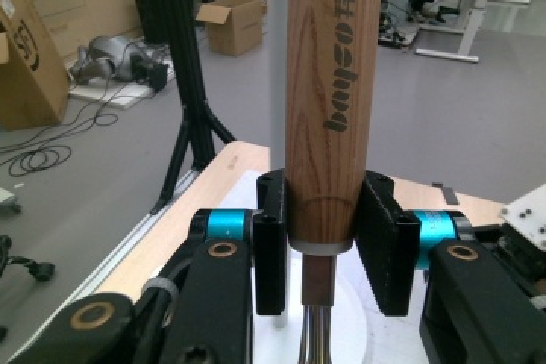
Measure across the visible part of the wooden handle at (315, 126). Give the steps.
Physical size ≈ 2.2 cm
Edges: (287, 126), (368, 127)
Size in pixels = √((368 - 287)² + (127 - 126)²) = 81 px
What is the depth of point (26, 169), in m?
1.55
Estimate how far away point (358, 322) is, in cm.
39.7
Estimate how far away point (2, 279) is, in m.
1.13
